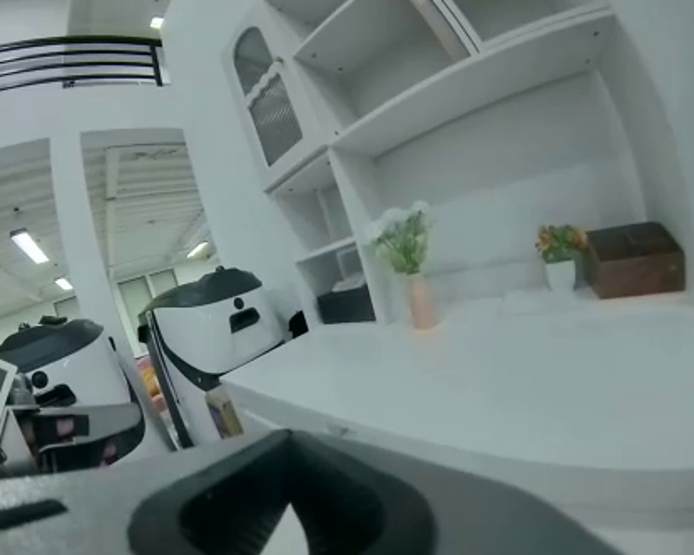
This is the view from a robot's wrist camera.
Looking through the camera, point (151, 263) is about 144.9 inches away.
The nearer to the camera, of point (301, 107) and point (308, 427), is point (308, 427).
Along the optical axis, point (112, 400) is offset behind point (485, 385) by 9.4 inches.
